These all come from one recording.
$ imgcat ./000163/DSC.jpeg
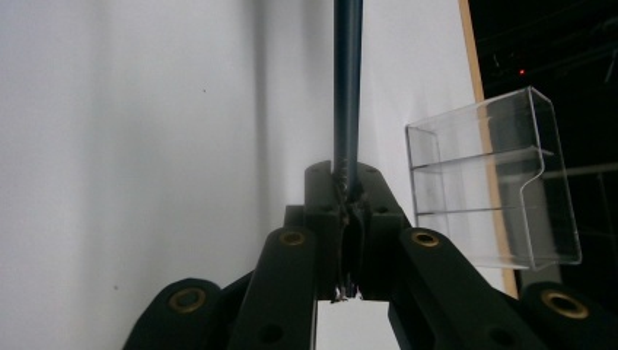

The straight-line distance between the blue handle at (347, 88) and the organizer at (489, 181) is 195 millimeters.
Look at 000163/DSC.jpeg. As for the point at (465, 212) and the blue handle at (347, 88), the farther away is the point at (465, 212).
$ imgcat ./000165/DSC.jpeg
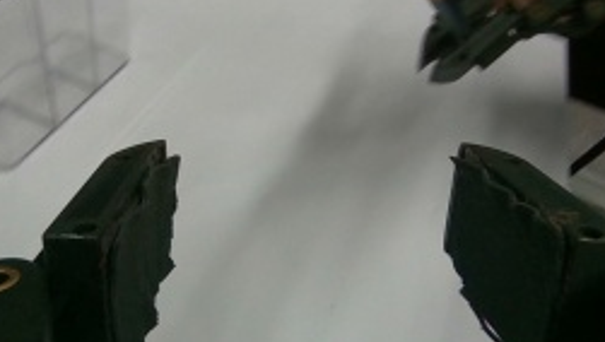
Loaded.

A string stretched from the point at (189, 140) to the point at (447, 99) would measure 207 millimeters.
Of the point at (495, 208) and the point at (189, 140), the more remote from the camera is the point at (189, 140).
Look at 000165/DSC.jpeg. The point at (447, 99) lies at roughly 415 millimeters from the camera.
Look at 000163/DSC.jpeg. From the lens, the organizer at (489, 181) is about 237 millimeters away.
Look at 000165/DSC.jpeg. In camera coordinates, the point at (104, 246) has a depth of 67 millimeters.
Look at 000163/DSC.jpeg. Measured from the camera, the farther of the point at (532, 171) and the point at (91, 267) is the point at (532, 171).
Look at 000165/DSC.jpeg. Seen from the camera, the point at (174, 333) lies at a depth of 245 millimeters.
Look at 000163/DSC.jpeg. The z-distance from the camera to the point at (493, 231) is 234 millimeters.
